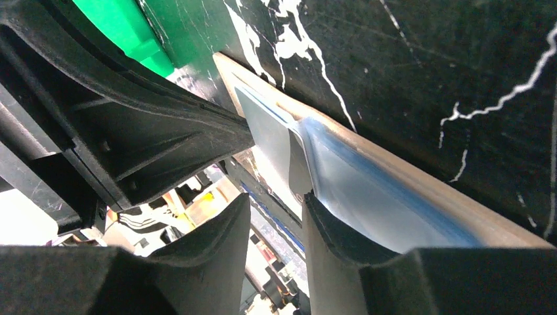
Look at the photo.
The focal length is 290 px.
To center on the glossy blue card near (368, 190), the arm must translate right.
